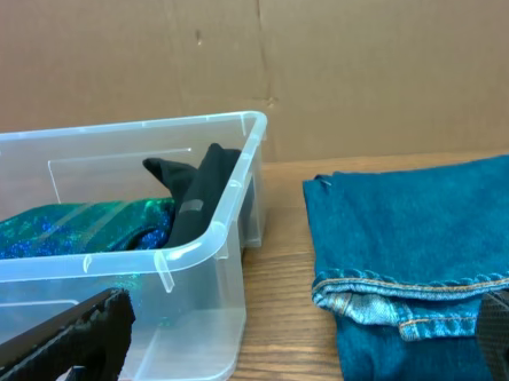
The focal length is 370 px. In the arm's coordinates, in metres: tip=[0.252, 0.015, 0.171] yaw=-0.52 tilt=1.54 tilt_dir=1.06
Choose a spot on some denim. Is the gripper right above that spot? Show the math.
Denim: pixel (436, 236)
Going straight down, the gripper lands: below the picture
Offset right in the picture ~ 0.106 m
Offset up in the picture ~ 0.208 m
Picture right, in the arm's axes = (cos(yaw), sin(yaw)) = (cos(-0.52), sin(-0.52)) = (0.868, -0.497)
Picture up, in the arm's axes = (-sin(yaw), cos(yaw)) = (0.497, 0.868)
Move = offset right * picture right + offset up * picture up = 0.106 * (0.868, -0.497) + 0.208 * (0.497, 0.868) = (0.195, 0.128) m
Target = tip + move = (0.252, 0.015) + (0.195, 0.128) = (0.447, 0.143) m
Distance to move = sqrt(0.195**2 + 0.128**2) = 0.233 m
Lined up (within 0.02 m)? 0.233 >= 0.02, so no
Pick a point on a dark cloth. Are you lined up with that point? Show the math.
Dark cloth: pixel (196, 185)
Going straight down, the gripper lands: below the picture
Offset right in the picture ~ -0.115 m
Offset up in the picture ~ 0.249 m
Picture right, in the arm's axes = (cos(yaw), sin(yaw)) = (cos(-0.52), sin(-0.52)) = (0.868, -0.497)
Picture up, in the arm's axes = (-sin(yaw), cos(yaw)) = (0.497, 0.868)
Move = offset right * picture right + offset up * picture up = -0.115 * (0.868, -0.497) + 0.249 * (0.497, 0.868) = (0.024, 0.273) m
Target = tip + move = (0.252, 0.015) + (0.024, 0.273) = (0.276, 0.288) m
Distance to move = sqrt(0.024**2 + 0.273**2) = 0.274 m
Lined up (within 0.02 m)? 0.274 >= 0.02, so no
